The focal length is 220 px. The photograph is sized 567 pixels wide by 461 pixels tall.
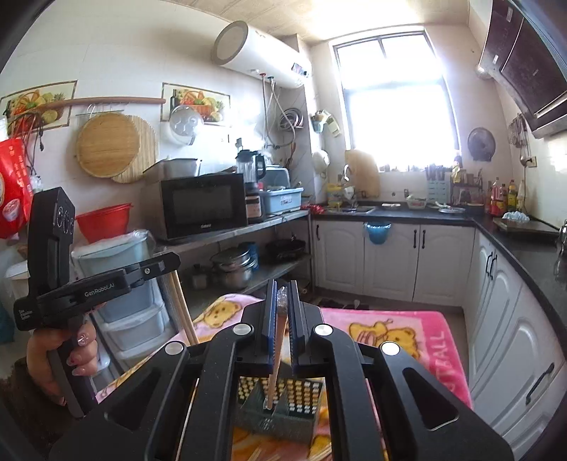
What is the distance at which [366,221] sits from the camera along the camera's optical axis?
1453mm

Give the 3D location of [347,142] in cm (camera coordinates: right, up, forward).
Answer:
(66.5, 90.8, 197.6)

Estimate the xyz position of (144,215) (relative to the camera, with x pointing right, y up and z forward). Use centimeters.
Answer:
(-74.1, 10.0, 100.4)

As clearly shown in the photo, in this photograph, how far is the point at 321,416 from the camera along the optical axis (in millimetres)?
296

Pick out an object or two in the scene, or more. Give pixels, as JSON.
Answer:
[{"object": "mesh basket", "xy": [283, 407]}]

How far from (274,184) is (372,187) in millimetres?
922

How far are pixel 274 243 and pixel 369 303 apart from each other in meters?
0.91

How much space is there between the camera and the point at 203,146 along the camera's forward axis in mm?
1330

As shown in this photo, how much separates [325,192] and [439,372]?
1933 mm

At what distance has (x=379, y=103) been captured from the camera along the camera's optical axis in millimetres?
1734

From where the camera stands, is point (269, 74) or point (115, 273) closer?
point (115, 273)

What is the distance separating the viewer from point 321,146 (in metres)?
2.01

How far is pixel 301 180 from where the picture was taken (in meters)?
1.98

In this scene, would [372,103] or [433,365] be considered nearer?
[433,365]

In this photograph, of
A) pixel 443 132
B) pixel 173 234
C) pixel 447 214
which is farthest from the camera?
pixel 443 132

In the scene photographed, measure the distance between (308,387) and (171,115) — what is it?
1471 millimetres

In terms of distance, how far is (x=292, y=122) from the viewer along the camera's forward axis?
1.77 m

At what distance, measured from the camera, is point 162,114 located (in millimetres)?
1050
